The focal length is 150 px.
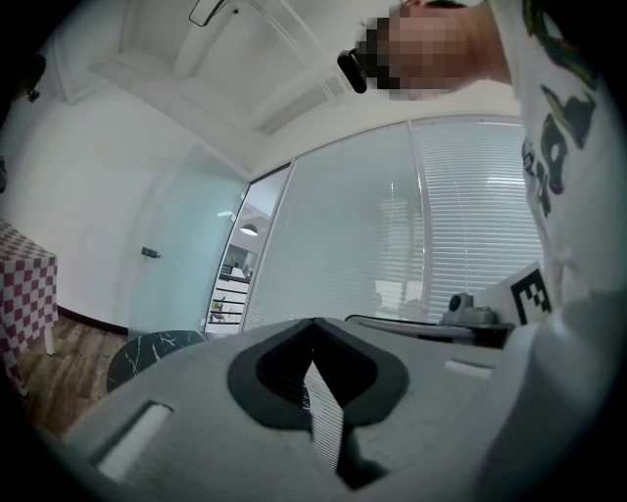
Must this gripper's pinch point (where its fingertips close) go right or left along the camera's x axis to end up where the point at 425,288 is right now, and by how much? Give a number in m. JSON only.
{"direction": "right", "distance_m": 0.423}

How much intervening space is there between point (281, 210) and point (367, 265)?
81.9cm

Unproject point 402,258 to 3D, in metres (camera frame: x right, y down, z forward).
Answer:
(0.375, 0.042, 0.562)

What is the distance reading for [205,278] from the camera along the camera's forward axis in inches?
58.40

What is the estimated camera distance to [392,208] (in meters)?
0.648

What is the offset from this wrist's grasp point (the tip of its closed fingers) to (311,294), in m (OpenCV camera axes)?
(-0.016, 0.194, 0.655)

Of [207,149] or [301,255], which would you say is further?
[207,149]

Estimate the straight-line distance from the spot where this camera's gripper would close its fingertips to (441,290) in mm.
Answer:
581

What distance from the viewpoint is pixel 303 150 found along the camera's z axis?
1.281m

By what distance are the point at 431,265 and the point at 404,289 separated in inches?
5.73

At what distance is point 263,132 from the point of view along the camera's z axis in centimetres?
198.8

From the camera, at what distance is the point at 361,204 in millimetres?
754

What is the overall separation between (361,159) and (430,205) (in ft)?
1.764

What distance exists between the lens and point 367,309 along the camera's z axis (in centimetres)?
58.0

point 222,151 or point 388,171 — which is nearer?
point 388,171

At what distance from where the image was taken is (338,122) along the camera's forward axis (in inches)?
45.73

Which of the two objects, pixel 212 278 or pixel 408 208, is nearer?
pixel 408 208

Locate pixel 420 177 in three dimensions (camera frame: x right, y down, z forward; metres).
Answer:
(0.538, -0.350, 0.596)

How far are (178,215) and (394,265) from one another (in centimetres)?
188.4

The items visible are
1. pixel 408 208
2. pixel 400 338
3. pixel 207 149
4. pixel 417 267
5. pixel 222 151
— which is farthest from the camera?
pixel 222 151

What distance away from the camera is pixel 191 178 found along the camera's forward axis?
1.256m

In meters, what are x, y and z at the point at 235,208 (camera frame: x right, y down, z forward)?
(-0.993, -0.518, 1.749)

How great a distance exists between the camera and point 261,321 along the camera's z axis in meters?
0.910

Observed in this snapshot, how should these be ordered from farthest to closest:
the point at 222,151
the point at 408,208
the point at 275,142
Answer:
the point at 275,142, the point at 222,151, the point at 408,208

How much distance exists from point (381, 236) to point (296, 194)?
747mm

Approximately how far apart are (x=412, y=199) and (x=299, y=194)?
78.0 cm

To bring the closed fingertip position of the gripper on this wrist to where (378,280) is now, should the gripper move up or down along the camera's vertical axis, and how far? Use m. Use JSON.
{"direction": "down", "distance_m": 0.086}
